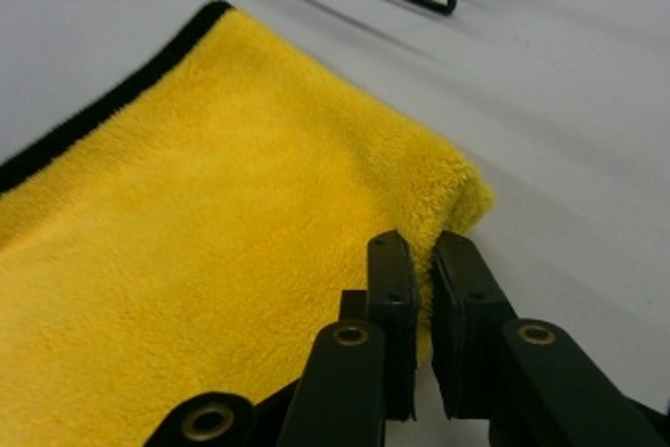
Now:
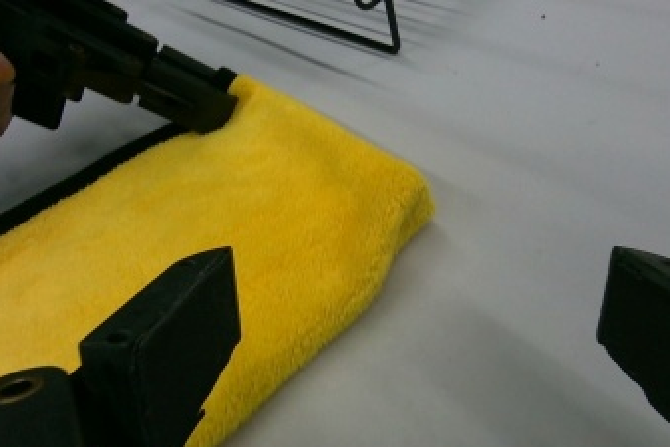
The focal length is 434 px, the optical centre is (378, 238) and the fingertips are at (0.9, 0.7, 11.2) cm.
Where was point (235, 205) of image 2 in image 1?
[248, 211]
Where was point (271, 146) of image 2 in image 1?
[293, 132]
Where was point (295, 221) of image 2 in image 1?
[329, 239]
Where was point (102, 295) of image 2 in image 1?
[73, 320]
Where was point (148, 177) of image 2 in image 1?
[130, 165]
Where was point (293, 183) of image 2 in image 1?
[322, 182]
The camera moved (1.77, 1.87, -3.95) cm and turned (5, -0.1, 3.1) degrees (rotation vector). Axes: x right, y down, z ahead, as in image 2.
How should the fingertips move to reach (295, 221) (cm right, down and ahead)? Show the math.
Same point in image 1: (329, 239)
Lens distortion: small
With the camera's turn undone = (329, 239) rotated by (-5, 0.1, -3.1) degrees = (331, 280)
Disparity in y = 280 - 221 = 59 px
Pixels from centre = 280 - 238 = 42 px
Depth = (focal length · move down - pixels from centre · move ahead) / disparity = (434 · 1.87 - 42 · (-3.95)) / 59 = (811.58 - (-165.9)) / 59 = 977.48 / 59 = 16.6 cm
Right of the camera = (x - centre x) · depth / focal length = (295 - 378) · 16.6 / 434 = -3.2 cm
Down from the camera = (y - centre y) · depth / focal length = (221 - 238) · 16.6 / 434 = -0.7 cm
From the fingertips = (right, down, depth) - fingertips = (-3.2, -0.7, 16.6) - (0.9, 0.7, 11.2) = (-4.1, -1.4, 5.4) cm
If I closed now, would that point be between the fingertips? no
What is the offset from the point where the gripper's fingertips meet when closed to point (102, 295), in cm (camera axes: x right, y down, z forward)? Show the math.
Same point in image 1: (73, 320)
Lens distortion: small
With the camera's turn undone = (73, 320) rotated by (-5, 0.1, -3.1) degrees = (73, 377)
Disparity in y = 377 - 295 = 82 px
Pixels from centre = 377 - 238 = 139 px
Depth = (focal length · move down - pixels from centre · move ahead) / disparity = (434 · 1.87 - 139 · (-3.95)) / 82 = (811.58 - (-549.05)) / 82 = 1360.63 / 82 = 16.6 cm
Right of the camera = (x - centre x) · depth / focal length = (102 - 378) · 16.6 / 434 = -10.6 cm
Down from the camera = (y - centre y) · depth / focal length = (295 - 238) · 16.6 / 434 = 2.2 cm
From the fingertips = (right, down, depth) - fingertips = (-10.6, 2.2, 16.6) - (0.9, 0.7, 11.2) = (-11.5, 1.5, 5.4) cm
If I closed now, would that point be between the fingertips? no
